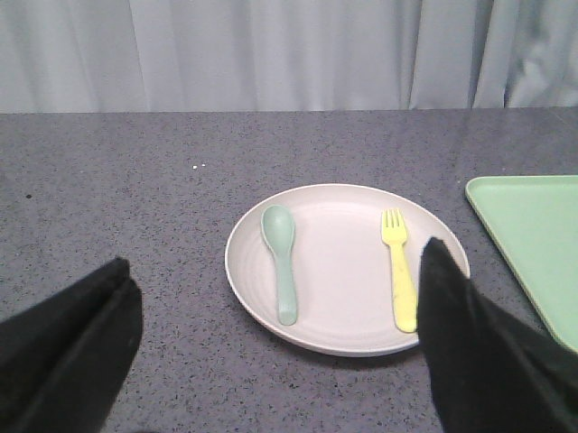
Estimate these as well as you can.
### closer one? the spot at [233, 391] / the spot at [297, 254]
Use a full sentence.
Of the two, the spot at [233, 391] and the spot at [297, 254], the one nearest the camera is the spot at [233, 391].

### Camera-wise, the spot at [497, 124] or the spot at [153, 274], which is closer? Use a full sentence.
Comparing the spot at [497, 124] and the spot at [153, 274], the smaller distance from the camera belongs to the spot at [153, 274].

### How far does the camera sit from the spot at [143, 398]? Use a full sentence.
In this image, the depth of the spot at [143, 398] is roughly 331 millimetres.

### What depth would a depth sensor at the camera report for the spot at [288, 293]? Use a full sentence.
From where the picture was taken, the spot at [288, 293] is about 399 millimetres away.

